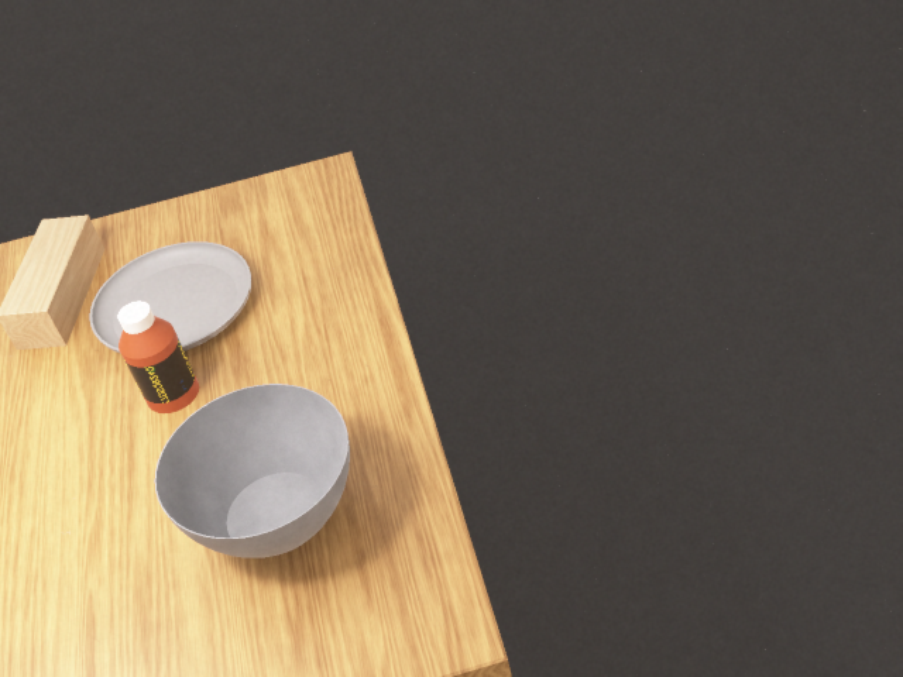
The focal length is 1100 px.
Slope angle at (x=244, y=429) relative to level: 65 deg
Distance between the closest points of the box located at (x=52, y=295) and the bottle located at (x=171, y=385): 5.2 inches
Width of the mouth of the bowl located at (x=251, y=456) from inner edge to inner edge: 6.3 inches
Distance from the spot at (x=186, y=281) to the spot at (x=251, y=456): 11.8 inches
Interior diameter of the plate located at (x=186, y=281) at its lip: 6.7 inches
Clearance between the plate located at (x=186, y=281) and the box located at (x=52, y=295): 1.0 inches
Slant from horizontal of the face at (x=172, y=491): 72 deg
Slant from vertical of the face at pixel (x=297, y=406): 17 deg
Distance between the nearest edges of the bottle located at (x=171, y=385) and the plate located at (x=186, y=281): 0.6 inches
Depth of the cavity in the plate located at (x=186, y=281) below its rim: 0.6 inches
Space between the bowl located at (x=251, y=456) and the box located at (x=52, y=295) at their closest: 11.0 inches
